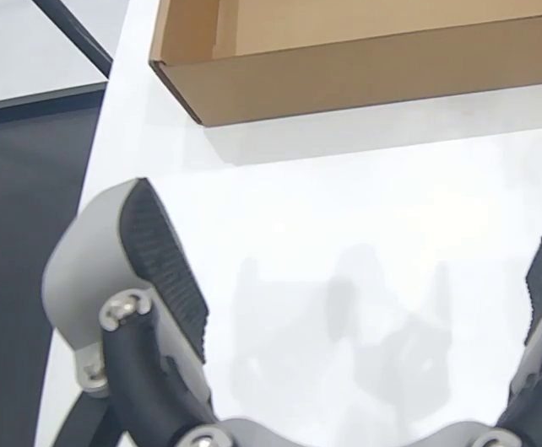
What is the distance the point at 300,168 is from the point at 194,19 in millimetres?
132

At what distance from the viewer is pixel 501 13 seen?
0.269 m

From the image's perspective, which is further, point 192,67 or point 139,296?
point 192,67

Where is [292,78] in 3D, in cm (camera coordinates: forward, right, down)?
(24.3, 1.3, -8.9)

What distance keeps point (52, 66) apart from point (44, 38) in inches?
4.63

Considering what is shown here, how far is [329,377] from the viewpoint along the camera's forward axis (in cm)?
22.1

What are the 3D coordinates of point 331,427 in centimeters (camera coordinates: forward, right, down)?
(21.3, 3.1, 10.6)

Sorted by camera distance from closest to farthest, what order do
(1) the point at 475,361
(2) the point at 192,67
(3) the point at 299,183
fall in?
(1) the point at 475,361
(2) the point at 192,67
(3) the point at 299,183

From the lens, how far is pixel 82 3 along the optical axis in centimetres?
111.9

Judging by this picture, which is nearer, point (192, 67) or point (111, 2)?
point (192, 67)

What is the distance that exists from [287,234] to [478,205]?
0.387 ft

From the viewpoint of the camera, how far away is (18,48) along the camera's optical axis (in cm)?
109.7

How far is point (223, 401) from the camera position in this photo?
0.232 meters

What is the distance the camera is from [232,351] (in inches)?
9.44

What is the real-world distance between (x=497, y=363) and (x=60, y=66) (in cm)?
114.0

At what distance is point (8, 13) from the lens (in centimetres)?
116.6

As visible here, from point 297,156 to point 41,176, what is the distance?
0.419m

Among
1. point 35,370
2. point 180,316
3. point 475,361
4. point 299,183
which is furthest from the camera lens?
point 35,370

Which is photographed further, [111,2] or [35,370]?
[111,2]

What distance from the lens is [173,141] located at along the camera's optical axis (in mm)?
300

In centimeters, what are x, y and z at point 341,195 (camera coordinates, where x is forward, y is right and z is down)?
(25.3, 4.5, -1.8)

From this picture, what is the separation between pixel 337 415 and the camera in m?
0.215

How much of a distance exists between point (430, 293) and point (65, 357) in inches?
8.72
